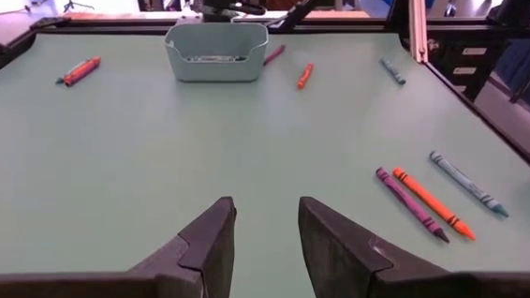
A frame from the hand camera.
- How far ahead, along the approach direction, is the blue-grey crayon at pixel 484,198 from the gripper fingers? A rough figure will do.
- Around 16 cm.
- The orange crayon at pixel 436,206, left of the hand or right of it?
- Right.
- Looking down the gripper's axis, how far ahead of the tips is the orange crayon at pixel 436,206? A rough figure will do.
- Around 15 cm.
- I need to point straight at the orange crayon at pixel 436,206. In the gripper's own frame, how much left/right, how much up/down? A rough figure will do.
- Right: 17 cm and down: 8 cm.
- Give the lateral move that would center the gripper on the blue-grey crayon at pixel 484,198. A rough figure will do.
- Right: 22 cm.
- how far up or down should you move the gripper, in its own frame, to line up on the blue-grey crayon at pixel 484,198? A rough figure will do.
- Down: 8 cm.
